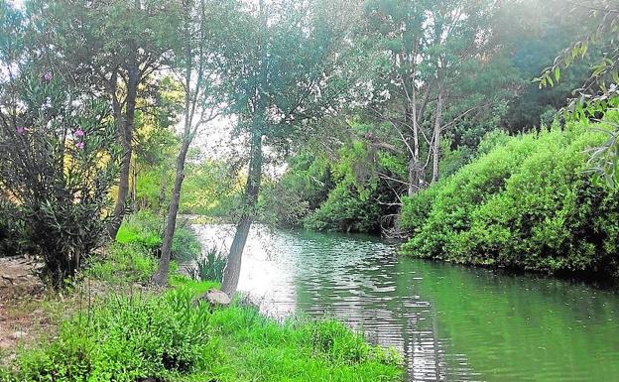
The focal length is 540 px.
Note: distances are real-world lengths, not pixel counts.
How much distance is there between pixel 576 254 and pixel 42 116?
13.9 metres

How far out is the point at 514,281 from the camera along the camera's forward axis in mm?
14492

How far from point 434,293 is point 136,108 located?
9.62m

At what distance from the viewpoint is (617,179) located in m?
2.29

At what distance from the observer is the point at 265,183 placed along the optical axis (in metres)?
10.7

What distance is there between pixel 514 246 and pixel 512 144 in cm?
420

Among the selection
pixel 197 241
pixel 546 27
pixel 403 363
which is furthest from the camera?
pixel 546 27

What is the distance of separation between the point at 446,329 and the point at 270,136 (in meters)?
4.75

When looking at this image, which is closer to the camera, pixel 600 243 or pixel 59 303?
pixel 59 303

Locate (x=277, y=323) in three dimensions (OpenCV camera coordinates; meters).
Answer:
(-0.46, 1.91, 7.78)

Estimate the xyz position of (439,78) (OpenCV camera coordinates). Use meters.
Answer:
(6.25, -5.37, 25.95)

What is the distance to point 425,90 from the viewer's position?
27.4 m

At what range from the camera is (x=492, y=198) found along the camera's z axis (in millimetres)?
17781

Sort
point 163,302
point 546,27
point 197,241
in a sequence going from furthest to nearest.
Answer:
point 546,27 > point 197,241 > point 163,302

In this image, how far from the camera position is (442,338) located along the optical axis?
8289mm

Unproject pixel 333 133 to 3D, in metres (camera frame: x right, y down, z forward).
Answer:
(0.51, -1.20, 11.27)

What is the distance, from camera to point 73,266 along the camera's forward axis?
750 centimetres

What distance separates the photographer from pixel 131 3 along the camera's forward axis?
1042 cm

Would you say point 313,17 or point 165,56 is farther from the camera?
point 165,56

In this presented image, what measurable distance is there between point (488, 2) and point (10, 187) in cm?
2301

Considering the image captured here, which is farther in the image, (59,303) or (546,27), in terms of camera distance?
(546,27)

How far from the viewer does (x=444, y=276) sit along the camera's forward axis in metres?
15.8

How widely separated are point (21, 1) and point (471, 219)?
586 inches
